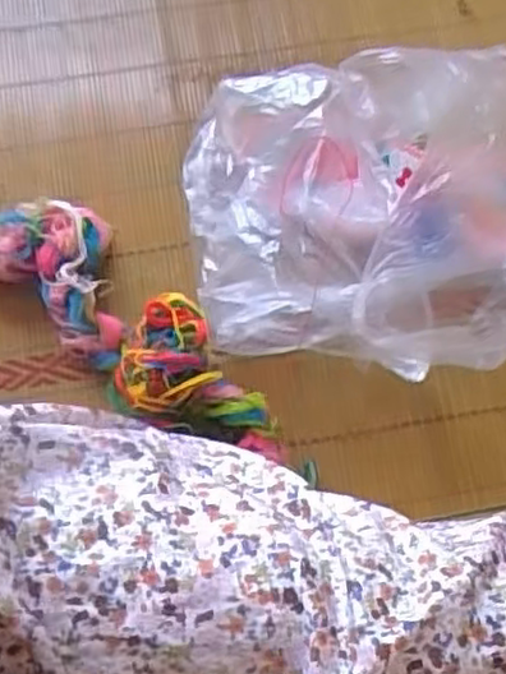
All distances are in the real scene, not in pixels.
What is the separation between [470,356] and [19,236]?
11.55 inches

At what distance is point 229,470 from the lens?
470 mm

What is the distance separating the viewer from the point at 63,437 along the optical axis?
43.6 cm

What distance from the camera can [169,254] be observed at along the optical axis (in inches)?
23.11

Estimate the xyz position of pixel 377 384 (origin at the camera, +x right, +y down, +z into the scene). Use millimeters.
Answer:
(80, 31, 539)

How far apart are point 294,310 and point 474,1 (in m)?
0.281

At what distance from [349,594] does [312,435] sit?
16.0cm

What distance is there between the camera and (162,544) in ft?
1.325

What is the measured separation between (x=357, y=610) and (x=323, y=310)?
0.222 m

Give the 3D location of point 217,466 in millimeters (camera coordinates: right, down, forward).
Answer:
(-20, 73, 471)

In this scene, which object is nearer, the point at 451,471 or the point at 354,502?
the point at 354,502

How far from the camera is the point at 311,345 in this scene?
1.814ft

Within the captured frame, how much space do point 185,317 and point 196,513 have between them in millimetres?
137

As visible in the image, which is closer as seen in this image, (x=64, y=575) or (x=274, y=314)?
(x=64, y=575)

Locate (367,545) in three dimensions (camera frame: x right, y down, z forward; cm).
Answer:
(5.6, 10.2, 40.6)

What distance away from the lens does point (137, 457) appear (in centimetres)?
44.3

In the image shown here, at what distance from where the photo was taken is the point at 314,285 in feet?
1.595

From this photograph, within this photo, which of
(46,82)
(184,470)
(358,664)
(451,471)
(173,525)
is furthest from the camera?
(46,82)

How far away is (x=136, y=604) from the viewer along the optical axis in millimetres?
391

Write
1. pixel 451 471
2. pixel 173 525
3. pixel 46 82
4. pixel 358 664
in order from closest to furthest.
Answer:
pixel 358 664 < pixel 173 525 < pixel 451 471 < pixel 46 82

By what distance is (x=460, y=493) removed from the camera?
515 mm

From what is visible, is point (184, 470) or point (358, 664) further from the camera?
point (184, 470)

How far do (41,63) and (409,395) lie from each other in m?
0.366
